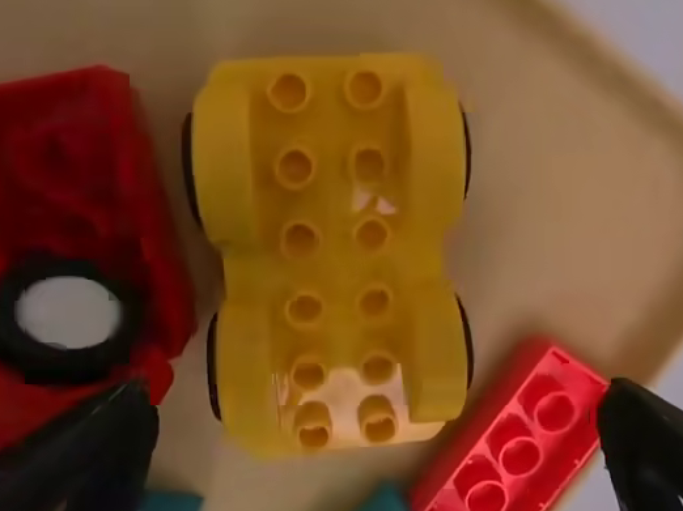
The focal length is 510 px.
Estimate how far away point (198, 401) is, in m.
0.144
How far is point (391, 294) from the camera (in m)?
0.119
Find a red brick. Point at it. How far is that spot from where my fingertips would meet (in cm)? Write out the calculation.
Where the fingertips would meet: at (373, 407), depth ≈ 9.5 cm
Red brick: at (512, 439), depth ≈ 14.4 cm
Forward = object depth − fingertip depth = 14.4 − 9.5 = 4.9 cm
Right of the fingertips ≈ 4.0 cm
Down from the fingertips ≈ 2.7 cm
Distance = √(forward² + right² + down²) = √(4.9² + 4.0² + 2.7²) = 6.9 cm
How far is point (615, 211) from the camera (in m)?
0.148
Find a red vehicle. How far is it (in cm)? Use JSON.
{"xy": [59, 242], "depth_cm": 11.0}
